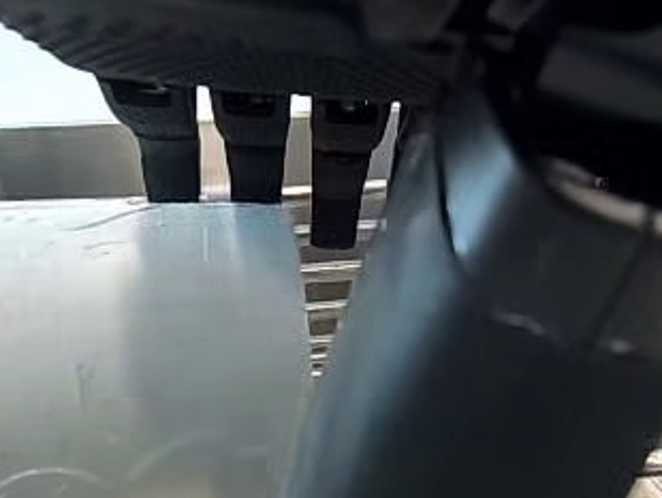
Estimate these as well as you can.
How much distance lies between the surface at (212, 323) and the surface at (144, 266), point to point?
Going straight from the surface at (212, 323) to the surface at (144, 266) covers 0.018 m.
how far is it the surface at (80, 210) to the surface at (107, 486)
The straight-line distance between the surface at (80, 210) and the surface at (107, 486) is 0.045 m.
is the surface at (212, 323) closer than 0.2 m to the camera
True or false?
True
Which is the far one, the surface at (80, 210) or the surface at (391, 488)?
Checking the surface at (80, 210) against the surface at (391, 488), the farther from the camera turns out to be the surface at (80, 210).
